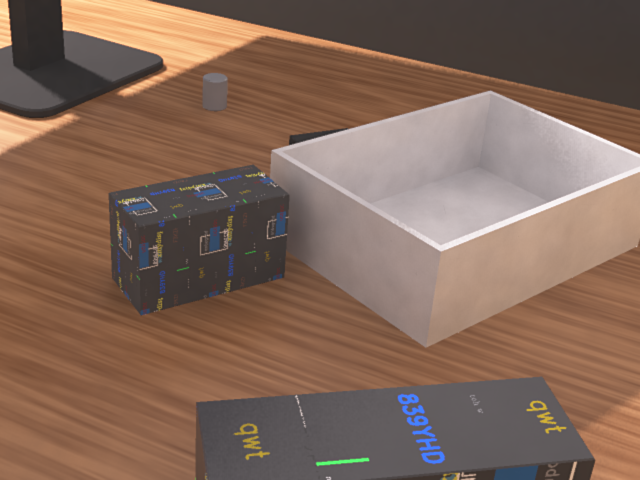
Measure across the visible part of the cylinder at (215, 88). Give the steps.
True size ≈ 3.9 cm
Edges: (215, 73), (215, 110)
Size in the image = 110 − 73 = 37 px
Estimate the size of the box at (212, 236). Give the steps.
True size ≈ 13.3 cm
Edges: (111, 256), (287, 222)
Size in the image = √((287 − 111)² + (256 − 222)²) = 179 px
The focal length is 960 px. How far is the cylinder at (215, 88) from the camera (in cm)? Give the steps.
Distance = focal length × true size ÷ size in the image = 960 × 3.9 ÷ 37 = 101.2 cm
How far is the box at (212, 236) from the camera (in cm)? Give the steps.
Distance = focal length × true size ÷ size in the image = 960 × 13.3 ÷ 179 = 71.3 cm
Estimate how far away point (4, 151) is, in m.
0.904
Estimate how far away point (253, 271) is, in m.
0.726
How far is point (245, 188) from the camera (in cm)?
71.2
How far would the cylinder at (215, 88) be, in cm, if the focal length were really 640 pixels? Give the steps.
Distance = focal length × true size ÷ size in the image = 640 × 3.9 ÷ 37 = 67.5 cm
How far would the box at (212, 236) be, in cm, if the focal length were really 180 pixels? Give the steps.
Distance = focal length × true size ÷ size in the image = 180 × 13.3 ÷ 179 = 13.4 cm
